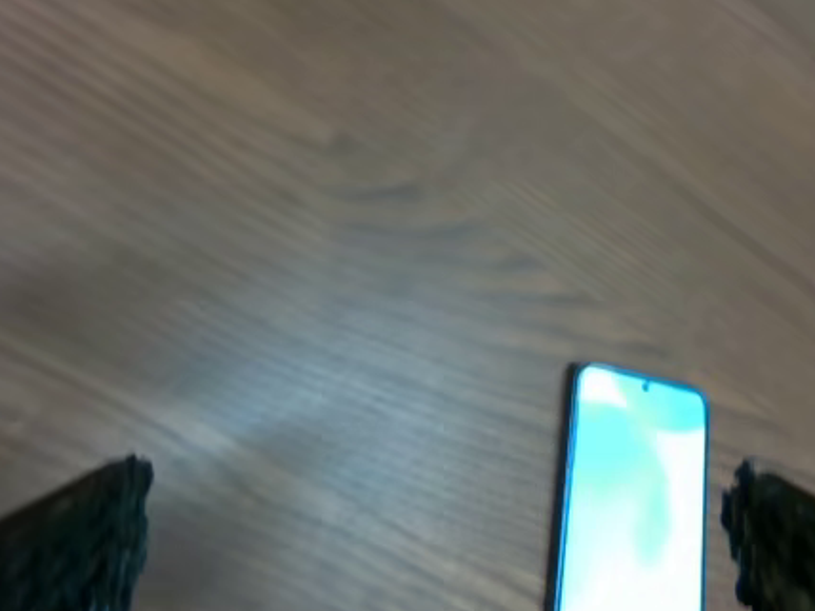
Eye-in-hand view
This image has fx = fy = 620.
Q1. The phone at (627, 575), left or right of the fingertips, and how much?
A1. Right 7.5cm.

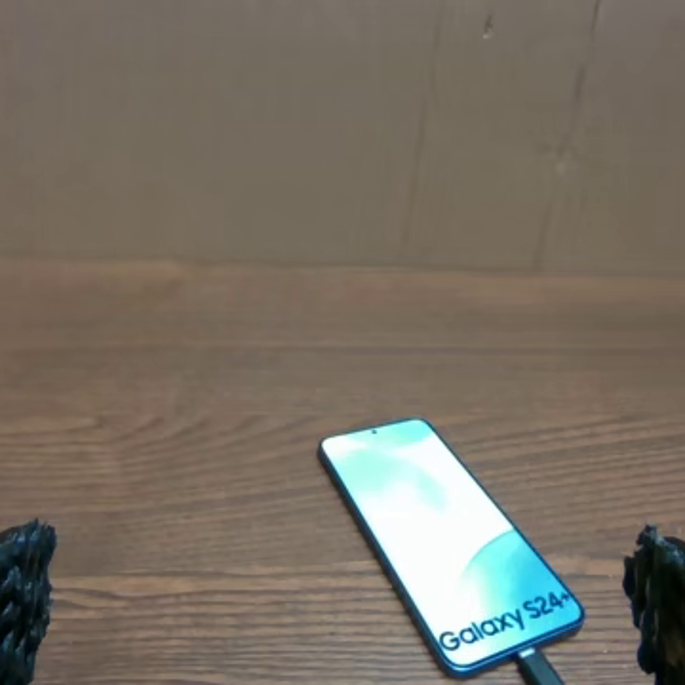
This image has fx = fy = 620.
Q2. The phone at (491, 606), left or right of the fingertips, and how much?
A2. Right 6.6cm.

